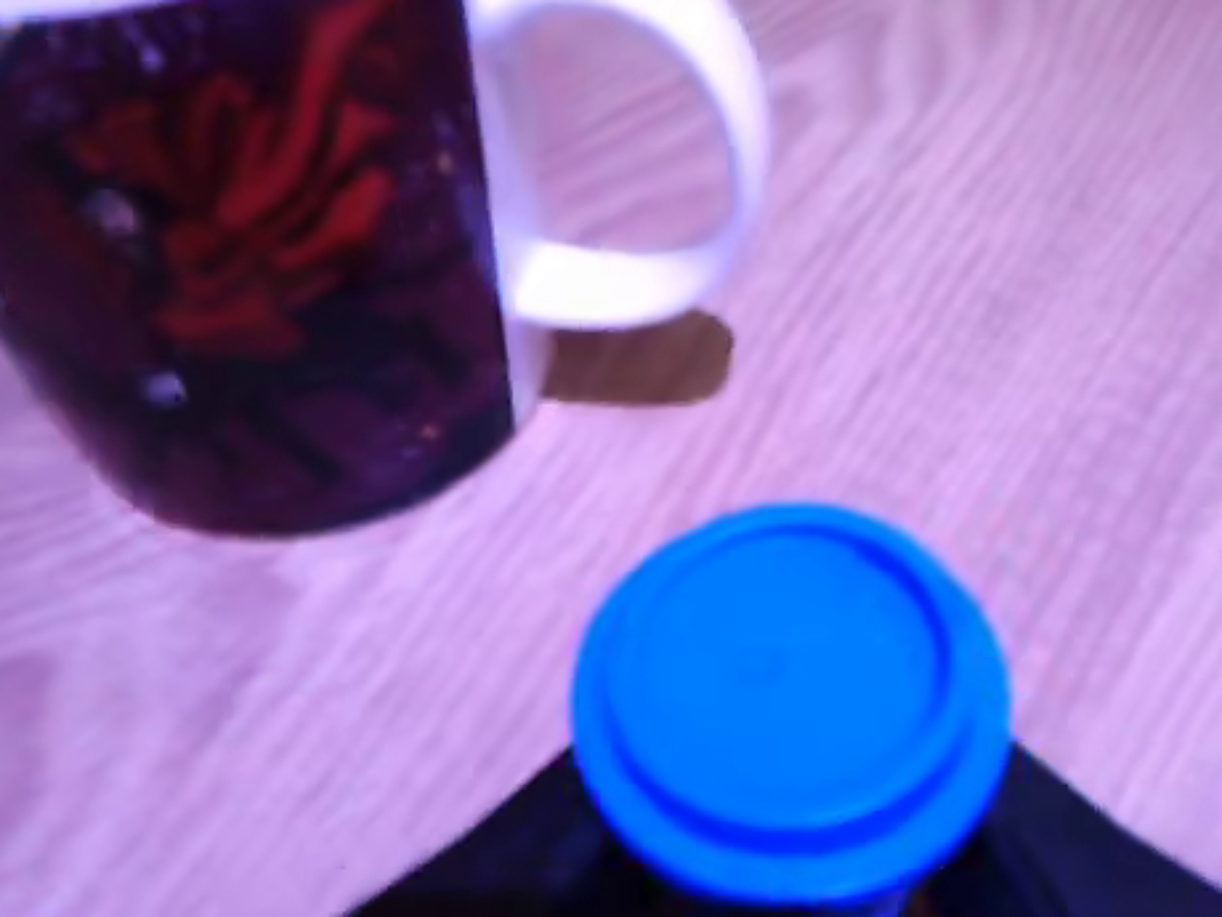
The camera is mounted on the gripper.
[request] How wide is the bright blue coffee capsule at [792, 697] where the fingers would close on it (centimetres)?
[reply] Probably around 3 cm.
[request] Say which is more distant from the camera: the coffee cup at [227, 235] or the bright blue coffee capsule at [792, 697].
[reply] Probably the coffee cup.
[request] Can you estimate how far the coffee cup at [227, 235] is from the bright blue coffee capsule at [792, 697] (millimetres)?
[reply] ~79 mm
